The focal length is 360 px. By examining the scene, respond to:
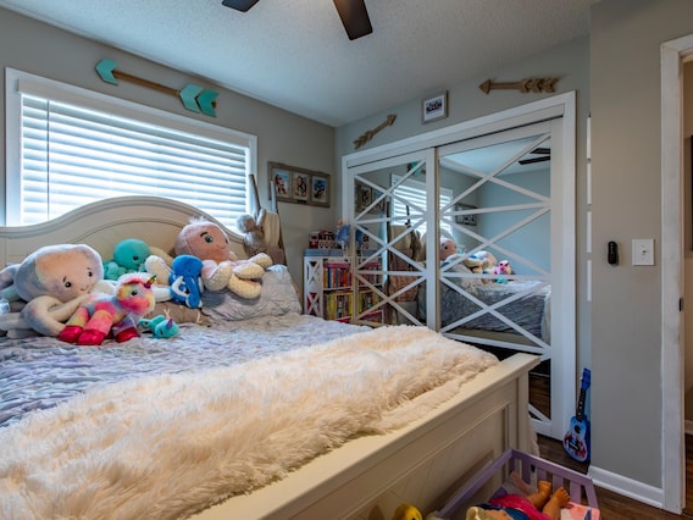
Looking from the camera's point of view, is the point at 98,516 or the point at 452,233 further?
the point at 452,233

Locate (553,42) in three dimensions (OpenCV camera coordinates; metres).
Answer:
(1.26, -1.33, 2.21)

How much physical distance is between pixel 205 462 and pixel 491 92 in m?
2.75

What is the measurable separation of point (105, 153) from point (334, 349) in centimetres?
207

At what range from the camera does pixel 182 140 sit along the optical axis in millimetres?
2652

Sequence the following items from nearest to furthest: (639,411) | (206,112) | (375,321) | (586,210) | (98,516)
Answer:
(98,516) → (639,411) → (586,210) → (206,112) → (375,321)

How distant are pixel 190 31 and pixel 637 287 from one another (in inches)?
107

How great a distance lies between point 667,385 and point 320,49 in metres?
2.55

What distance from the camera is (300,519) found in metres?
0.61

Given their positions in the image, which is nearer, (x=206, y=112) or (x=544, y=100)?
(x=544, y=100)

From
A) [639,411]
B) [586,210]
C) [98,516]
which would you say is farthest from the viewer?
[586,210]

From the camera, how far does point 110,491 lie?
1.69ft

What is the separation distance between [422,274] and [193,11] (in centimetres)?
224

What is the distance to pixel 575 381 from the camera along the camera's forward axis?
215cm

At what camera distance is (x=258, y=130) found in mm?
3051

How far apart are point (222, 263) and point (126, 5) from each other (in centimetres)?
144

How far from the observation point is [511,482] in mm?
1138

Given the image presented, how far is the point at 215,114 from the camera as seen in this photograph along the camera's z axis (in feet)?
9.15

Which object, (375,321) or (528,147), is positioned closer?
(528,147)

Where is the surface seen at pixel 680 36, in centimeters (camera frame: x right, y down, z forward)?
(146, -98, 158)

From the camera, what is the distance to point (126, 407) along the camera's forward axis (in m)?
0.78

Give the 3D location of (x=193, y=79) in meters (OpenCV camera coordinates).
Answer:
(-1.12, -1.32, 2.66)

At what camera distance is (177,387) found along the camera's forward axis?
34.9 inches
